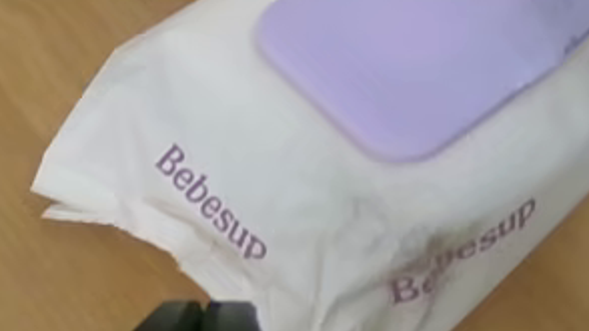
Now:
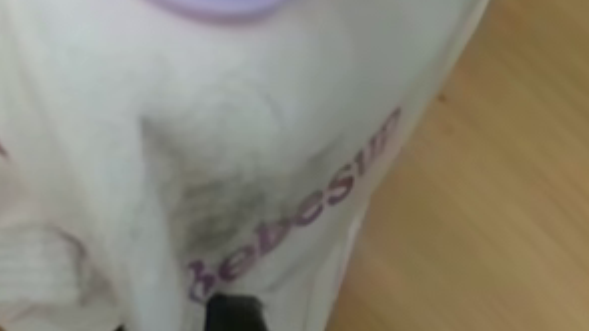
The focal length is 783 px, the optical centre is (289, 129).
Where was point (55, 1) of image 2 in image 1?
[290, 142]
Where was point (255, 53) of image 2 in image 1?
[383, 163]
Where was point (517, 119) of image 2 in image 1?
out of view
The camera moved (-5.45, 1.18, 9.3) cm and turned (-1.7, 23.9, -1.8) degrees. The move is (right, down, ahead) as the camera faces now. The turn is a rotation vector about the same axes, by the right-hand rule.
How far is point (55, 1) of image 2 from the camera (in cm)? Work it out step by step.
Match in image 1: (290, 142)
Lens distortion: small
Corrected for the turn = (290, 142) rotated by (1.7, -23.9, 1.8) degrees = (-57, 113)
Shift in x = -57 - 55 = -112 px
Pixels from centre = -57 - 289 = -346 px
Depth = (focal length * move right - pixels from centre * move ahead) / shift = (783 * (-5.45) - (-346) * 9.3) / (-112) = (-4267.35 - (-3217.8)) / (-112) = -1049.55 / (-112) = 9.4 cm
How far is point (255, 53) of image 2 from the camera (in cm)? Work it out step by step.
Match in image 1: (383, 163)
Lens distortion: small
Corrected for the turn = (383, 163) rotated by (1.7, -23.9, 1.8) degrees = (48, 138)
Shift in x = 48 - 255 = -207 px
Pixels from centre = 48 - 289 = -241 px
Depth = (focal length * move right - pixels from centre * move ahead) / shift = (783 * (-5.45) - (-241) * 9.3) / (-207) = (-4267.35 - (-2241.3)) / (-207) = -2026.05 / (-207) = 9.8 cm
